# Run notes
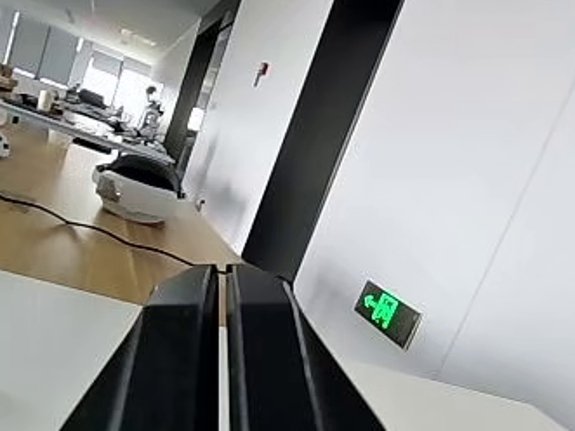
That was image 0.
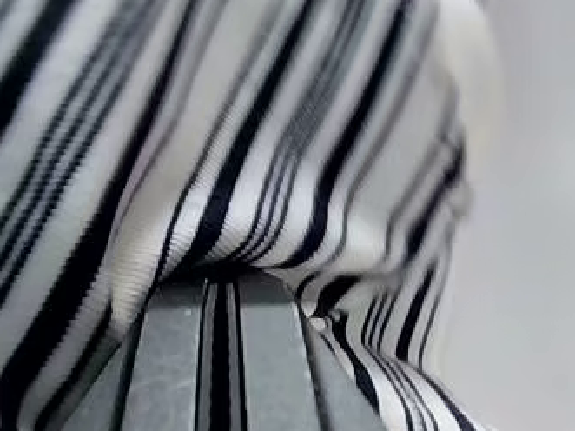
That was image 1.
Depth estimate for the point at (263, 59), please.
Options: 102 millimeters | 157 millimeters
102 millimeters
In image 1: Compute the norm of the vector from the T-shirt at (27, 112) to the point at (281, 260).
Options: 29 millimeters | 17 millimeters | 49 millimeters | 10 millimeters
49 millimeters
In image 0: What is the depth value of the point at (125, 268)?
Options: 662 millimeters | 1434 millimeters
662 millimeters
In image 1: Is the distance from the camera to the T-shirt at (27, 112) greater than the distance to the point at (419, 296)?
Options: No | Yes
No
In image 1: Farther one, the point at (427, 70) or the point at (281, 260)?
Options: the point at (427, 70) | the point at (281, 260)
the point at (427, 70)
